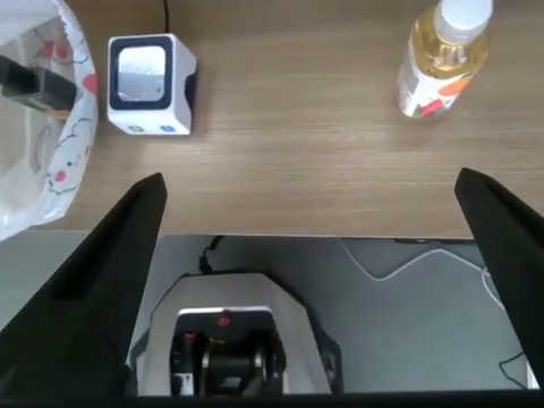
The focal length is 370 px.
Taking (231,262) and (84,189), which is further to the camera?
(231,262)

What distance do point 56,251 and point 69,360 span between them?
1481mm

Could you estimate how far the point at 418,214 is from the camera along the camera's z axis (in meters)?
0.435

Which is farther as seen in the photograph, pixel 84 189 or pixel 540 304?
pixel 84 189

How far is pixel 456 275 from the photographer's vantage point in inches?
42.45

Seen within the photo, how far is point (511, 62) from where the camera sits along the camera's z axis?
435mm

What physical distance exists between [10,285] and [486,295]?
1.611 meters

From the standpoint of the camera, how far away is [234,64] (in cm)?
50.2

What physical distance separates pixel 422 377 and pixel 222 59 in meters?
1.031

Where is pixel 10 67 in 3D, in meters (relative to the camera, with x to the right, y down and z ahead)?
(-0.291, -0.152, 0.412)

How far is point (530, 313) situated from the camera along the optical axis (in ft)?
0.272

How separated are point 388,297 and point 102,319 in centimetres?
112.7

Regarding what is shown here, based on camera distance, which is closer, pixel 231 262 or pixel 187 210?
pixel 187 210

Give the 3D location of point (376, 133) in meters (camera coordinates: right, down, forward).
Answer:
(0.130, -0.088, 0.453)

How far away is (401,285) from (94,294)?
1.134m

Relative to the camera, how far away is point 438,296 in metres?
1.080

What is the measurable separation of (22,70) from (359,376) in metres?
1.094

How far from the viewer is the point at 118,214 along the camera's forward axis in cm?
9.7

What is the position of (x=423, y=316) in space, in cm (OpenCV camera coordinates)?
(44.8, 33.4, 108.1)

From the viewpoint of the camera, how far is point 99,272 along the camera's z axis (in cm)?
8.2

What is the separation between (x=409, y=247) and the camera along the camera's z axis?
111.3 centimetres

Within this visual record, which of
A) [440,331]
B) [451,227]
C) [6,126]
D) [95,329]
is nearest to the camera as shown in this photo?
[95,329]

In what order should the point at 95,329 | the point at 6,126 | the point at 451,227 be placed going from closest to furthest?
1. the point at 95,329
2. the point at 451,227
3. the point at 6,126
